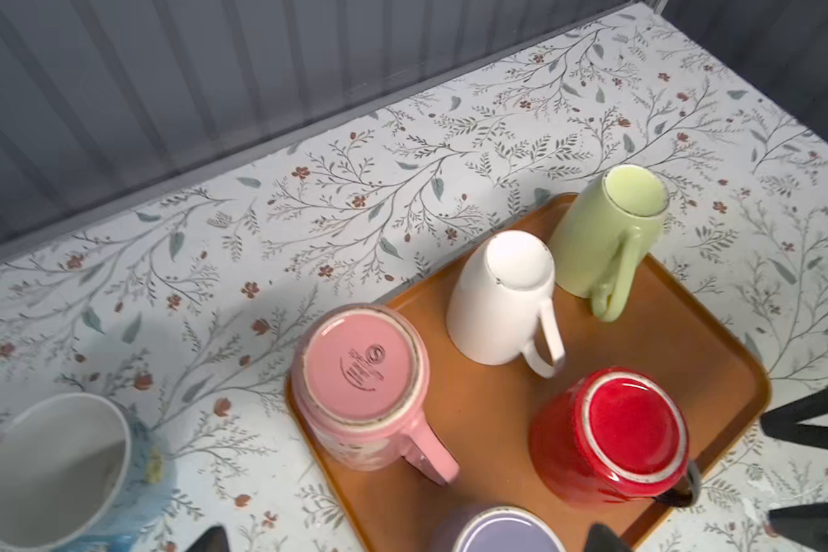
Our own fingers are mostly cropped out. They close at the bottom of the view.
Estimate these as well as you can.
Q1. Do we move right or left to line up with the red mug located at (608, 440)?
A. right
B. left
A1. A.

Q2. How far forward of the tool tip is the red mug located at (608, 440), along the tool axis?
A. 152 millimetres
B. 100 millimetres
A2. A.

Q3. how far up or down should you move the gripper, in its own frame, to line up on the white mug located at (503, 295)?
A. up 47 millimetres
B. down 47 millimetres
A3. B.

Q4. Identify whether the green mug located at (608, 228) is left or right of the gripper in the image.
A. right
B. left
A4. A.

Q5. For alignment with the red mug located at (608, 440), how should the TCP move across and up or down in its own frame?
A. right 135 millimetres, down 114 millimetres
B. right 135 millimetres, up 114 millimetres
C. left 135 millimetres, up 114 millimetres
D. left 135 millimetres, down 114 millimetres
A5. A.

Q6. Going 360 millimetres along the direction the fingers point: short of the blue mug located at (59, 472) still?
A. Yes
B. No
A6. B.

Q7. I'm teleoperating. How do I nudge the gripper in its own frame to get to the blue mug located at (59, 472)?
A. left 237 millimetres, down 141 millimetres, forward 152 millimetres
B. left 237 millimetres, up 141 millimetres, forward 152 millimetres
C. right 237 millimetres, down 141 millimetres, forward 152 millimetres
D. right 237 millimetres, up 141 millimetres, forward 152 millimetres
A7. A.

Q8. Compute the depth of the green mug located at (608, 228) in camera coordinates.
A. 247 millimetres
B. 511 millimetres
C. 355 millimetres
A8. C.

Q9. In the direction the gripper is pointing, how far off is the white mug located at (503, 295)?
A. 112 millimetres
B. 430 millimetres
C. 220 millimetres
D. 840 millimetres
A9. C.

